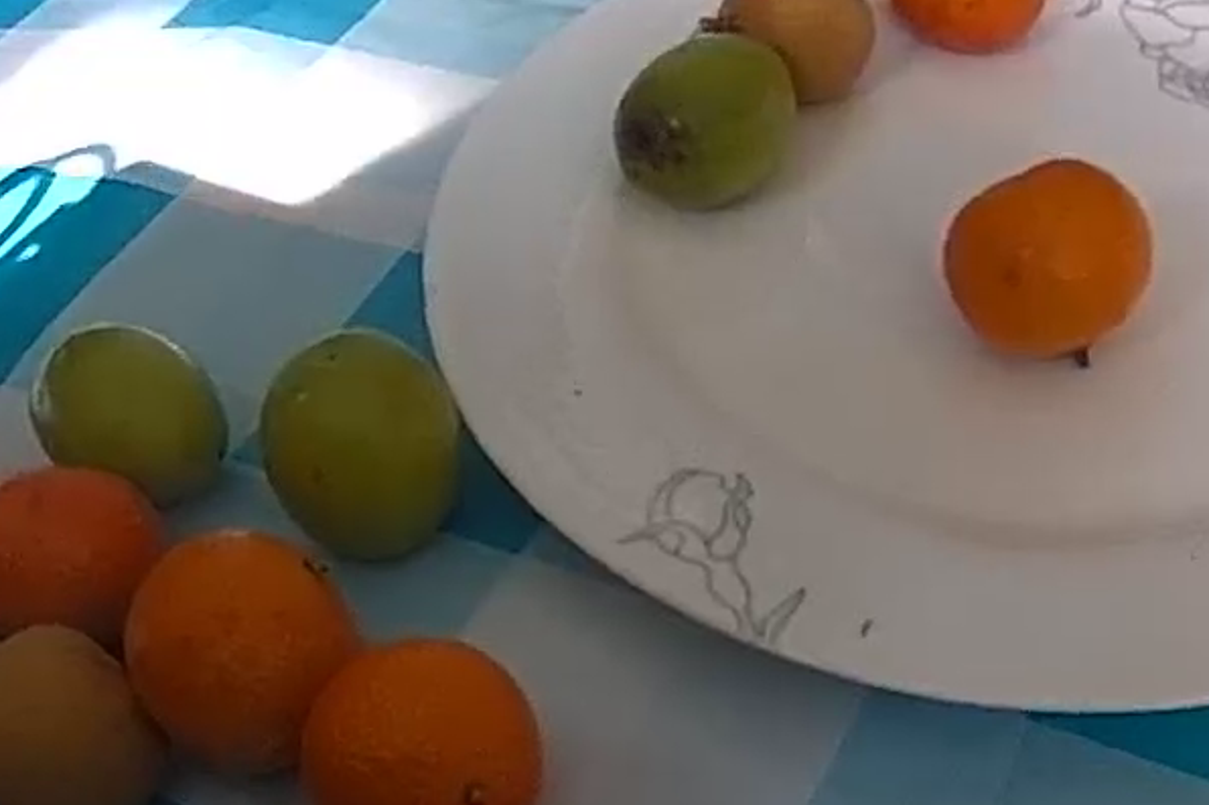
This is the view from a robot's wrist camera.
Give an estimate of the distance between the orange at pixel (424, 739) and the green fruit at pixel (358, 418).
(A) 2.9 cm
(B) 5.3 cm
B
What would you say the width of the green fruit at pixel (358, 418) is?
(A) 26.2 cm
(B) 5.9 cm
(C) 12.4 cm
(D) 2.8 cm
D
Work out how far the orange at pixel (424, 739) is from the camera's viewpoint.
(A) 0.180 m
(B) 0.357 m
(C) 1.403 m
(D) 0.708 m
A
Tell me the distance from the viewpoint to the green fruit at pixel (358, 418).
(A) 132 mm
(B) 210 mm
B
